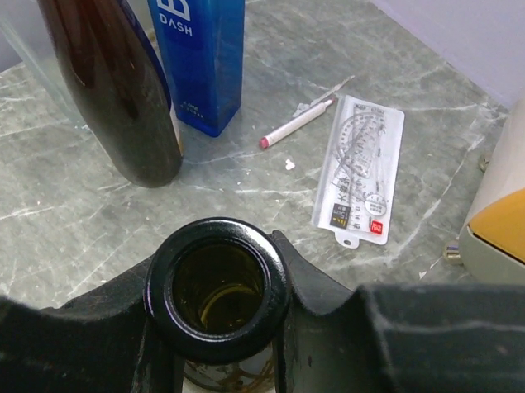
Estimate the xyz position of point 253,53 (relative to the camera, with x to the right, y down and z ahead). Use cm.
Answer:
(-1.2, -18.7, 46.6)

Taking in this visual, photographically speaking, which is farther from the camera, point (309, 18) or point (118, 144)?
point (309, 18)

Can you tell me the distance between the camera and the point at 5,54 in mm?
437

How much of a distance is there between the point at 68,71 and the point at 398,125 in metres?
0.36

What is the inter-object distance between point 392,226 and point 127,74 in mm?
300

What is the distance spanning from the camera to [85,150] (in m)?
0.40

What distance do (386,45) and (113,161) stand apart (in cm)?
38.5

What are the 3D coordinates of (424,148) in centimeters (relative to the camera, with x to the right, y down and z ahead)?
(19.1, -5.6, 43.1)

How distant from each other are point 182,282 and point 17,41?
0.945 ft

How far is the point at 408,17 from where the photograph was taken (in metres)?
0.49

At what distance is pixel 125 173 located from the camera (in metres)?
0.35

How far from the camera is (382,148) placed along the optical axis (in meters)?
0.42

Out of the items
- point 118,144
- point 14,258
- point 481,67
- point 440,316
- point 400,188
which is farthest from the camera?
point 481,67

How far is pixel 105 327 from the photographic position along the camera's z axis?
0.180 feet

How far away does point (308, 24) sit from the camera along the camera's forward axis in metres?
0.49

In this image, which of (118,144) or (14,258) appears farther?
(14,258)

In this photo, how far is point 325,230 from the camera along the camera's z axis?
1.259 ft

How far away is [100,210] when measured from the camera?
37.3 centimetres

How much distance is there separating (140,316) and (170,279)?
0.80 inches

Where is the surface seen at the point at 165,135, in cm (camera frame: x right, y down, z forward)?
(-8.7, -5.5, 31.6)

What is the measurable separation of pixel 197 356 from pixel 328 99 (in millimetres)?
405

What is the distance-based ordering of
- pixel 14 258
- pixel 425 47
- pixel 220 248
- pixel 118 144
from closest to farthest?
pixel 220 248
pixel 118 144
pixel 14 258
pixel 425 47

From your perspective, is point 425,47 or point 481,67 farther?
point 425,47
